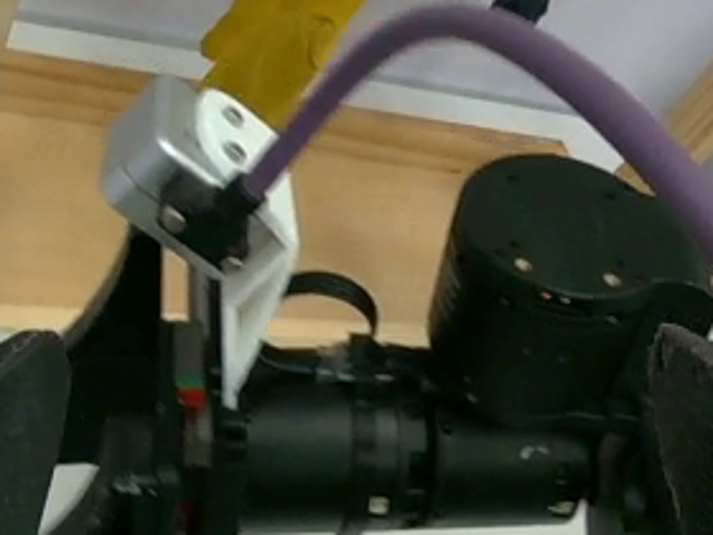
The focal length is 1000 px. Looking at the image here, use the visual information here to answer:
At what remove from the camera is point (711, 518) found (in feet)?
0.411

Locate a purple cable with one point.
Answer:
[533,47]

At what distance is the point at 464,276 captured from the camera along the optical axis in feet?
0.815

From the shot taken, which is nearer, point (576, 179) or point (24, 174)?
point (576, 179)

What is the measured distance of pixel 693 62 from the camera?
112.2cm

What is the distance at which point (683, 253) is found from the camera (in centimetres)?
24.9

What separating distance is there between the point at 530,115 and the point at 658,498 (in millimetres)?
809

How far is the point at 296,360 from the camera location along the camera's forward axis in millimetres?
291

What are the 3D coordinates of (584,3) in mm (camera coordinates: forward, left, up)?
(994, -229, 266)

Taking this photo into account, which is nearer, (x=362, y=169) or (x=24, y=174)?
(x=24, y=174)

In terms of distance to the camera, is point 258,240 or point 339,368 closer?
point 258,240

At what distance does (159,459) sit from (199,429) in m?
0.018

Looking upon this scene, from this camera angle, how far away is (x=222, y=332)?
0.260m

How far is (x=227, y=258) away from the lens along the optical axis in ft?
0.813

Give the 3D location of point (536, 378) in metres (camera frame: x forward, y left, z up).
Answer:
(0.260, -0.046, -0.028)

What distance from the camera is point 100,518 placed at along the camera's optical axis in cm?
23.6

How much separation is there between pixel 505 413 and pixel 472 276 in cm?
4.7

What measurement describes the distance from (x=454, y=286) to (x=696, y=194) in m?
0.116
